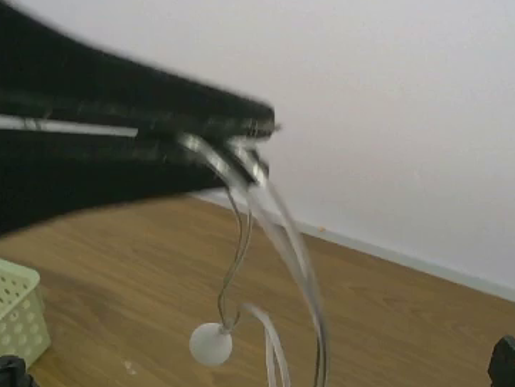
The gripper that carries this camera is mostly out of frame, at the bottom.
- How far is it, along the gripper's heading, from the fingertips to the white bulb located at x=211, y=343? A rough figure will do.
- 34 centimetres
- How should I move, left or right, to get my gripper in line with the white bulb located at x=211, y=343?
- Left
